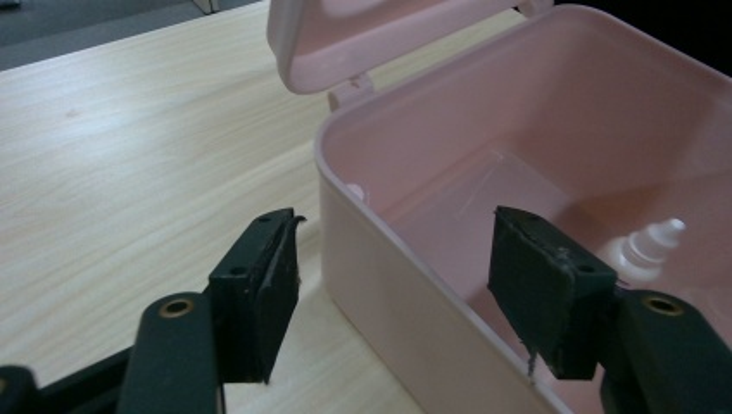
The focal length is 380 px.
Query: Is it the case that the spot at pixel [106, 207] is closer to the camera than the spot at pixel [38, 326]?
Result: no
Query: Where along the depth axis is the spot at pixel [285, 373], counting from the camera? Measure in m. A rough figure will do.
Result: 0.21 m
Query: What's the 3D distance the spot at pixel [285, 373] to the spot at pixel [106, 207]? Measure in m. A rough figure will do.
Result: 0.17 m
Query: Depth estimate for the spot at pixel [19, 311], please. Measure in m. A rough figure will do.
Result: 0.22 m
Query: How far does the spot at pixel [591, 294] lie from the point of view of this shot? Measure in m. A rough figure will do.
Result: 0.07 m
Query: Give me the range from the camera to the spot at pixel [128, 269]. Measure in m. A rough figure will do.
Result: 0.24 m
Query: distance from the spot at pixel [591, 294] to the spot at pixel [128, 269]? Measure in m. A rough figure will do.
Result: 0.26 m
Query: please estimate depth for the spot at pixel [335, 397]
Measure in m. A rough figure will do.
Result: 0.21 m
